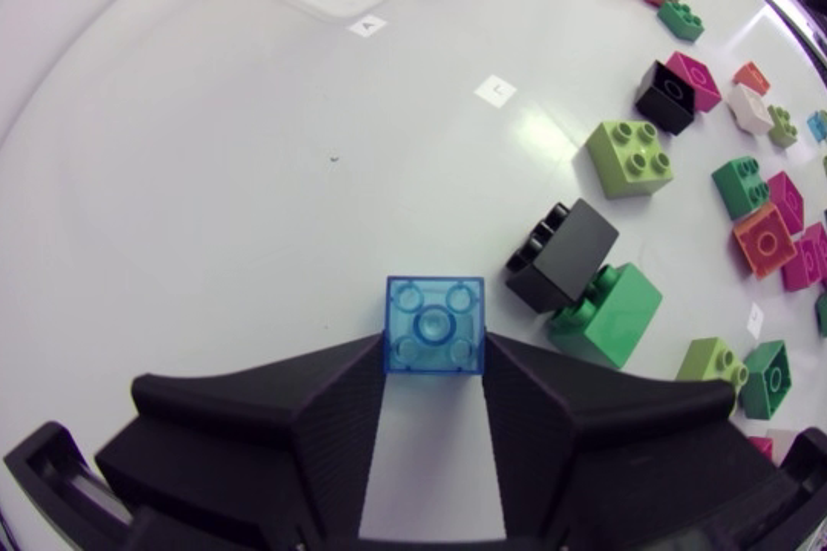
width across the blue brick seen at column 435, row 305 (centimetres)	3.0
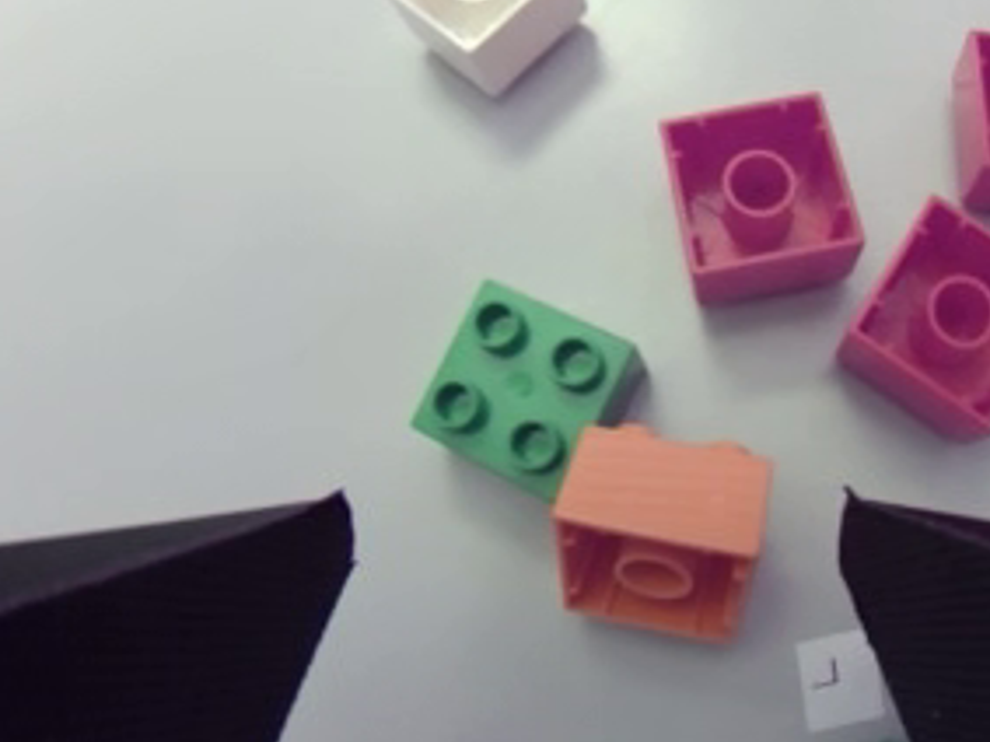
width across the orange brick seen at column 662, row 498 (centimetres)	3.1
